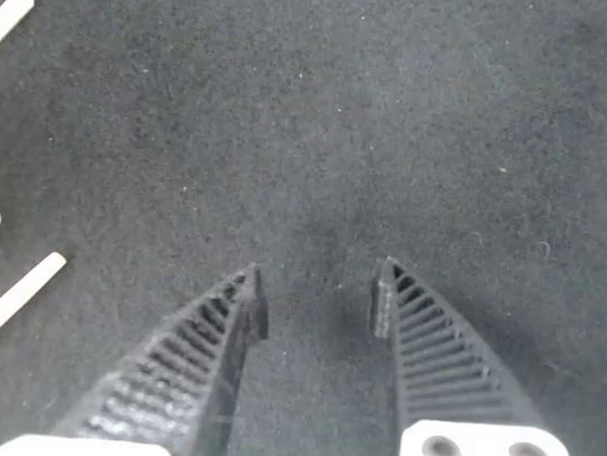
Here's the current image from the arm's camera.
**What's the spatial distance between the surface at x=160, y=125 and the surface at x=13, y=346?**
Approx. 7.6 cm.

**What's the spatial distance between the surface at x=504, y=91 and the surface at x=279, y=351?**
Approx. 9.7 cm.

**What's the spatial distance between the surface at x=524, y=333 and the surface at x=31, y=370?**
Approx. 13.7 cm.

